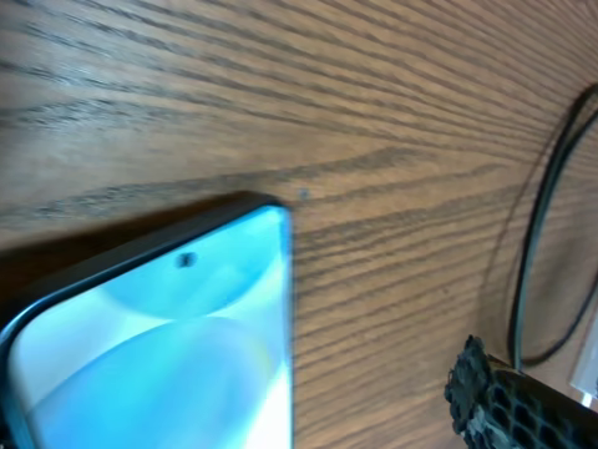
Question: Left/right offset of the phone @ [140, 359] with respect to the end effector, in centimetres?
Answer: 3 to the left

